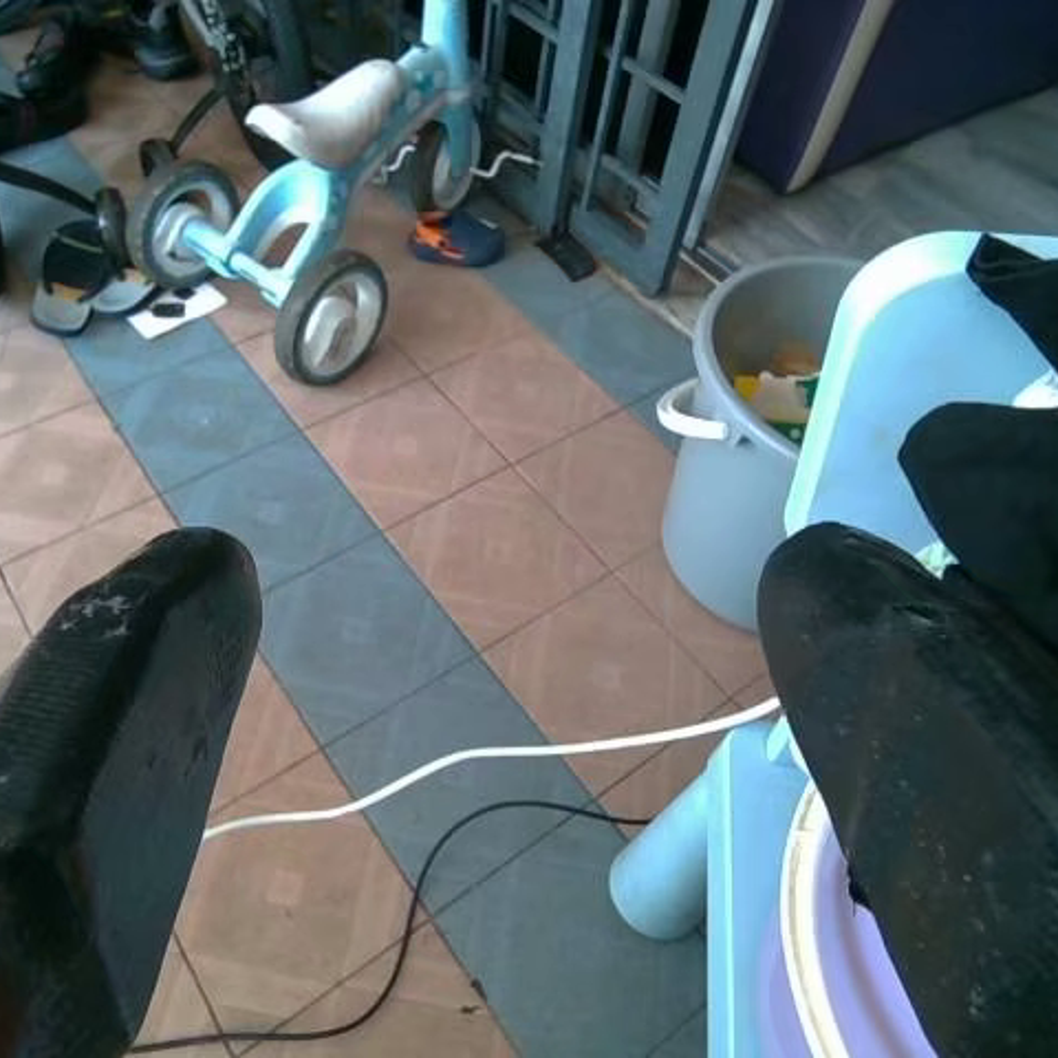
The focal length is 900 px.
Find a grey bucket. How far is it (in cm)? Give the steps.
Position in the image: (724, 523)
Edge pixels: (688, 586), (780, 260)
Apparent size = √((780 - 688)² + (586 - 260)²) = 339 px
True size ≈ 35.3 cm
Depth = focal length · true size / apparent size = 900 · 35.3 / 339 = 93.7 cm
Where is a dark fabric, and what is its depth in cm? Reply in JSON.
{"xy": [992, 814], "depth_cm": 6.3}
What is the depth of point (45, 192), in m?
1.218
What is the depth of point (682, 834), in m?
0.699
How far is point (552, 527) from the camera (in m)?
1.054
